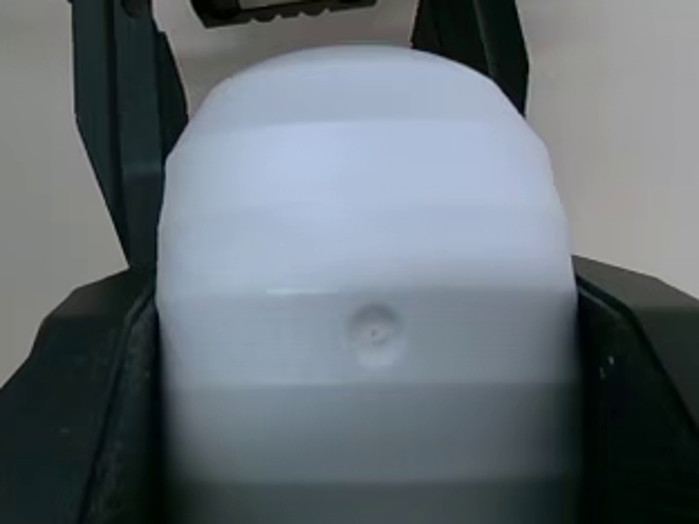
[INFO] estimated 3D distance, the spot at <527, 216> to the spot at <417, 61>: 2.1 cm
[INFO] the spot at <254, 435> z distance from camera: 7.5 cm
[INFO] depth reading for the spot at <234, 354>: 7.6 cm
[INFO] depth reading for the spot at <433, 258>: 7.6 cm
[INFO] camera range to the spot at <487, 386>: 7.7 cm
